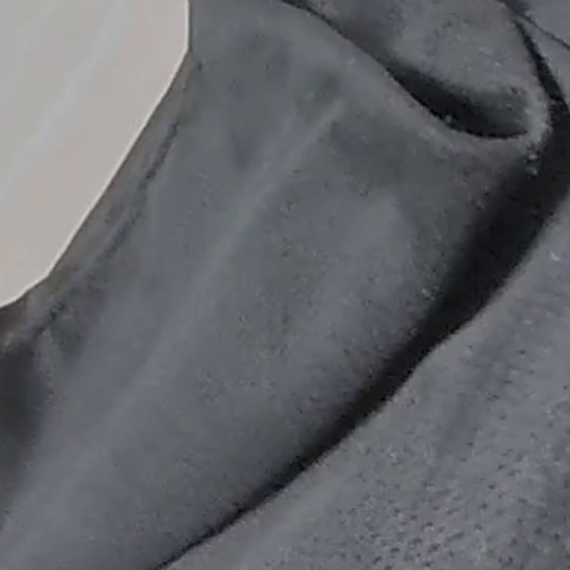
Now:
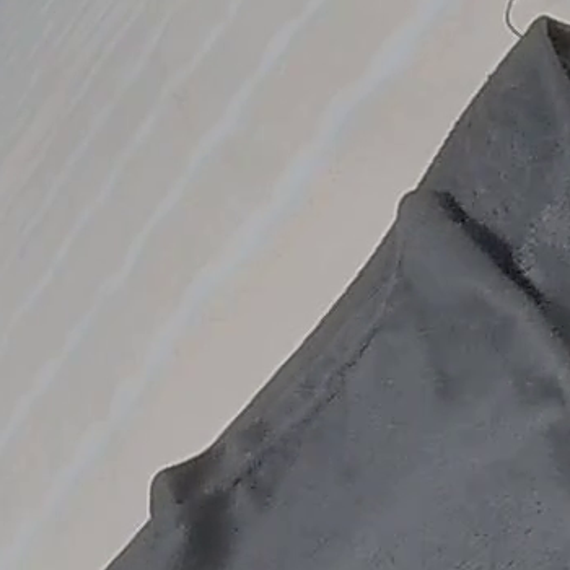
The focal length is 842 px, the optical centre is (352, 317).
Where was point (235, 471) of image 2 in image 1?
[37, 319]
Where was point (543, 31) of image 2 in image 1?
out of view
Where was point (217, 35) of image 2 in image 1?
out of view
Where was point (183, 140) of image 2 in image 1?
[14, 26]
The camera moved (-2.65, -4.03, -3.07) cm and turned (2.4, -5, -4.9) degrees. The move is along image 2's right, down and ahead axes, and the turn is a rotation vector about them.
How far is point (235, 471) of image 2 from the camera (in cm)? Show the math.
In image 1: (37, 319)
Lens distortion: too large to triangulate
Estimated depth ~ 23.6 cm
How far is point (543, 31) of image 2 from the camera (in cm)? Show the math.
In image 1: out of view, so can't triangulate
Estimated depth ~ 20.9 cm
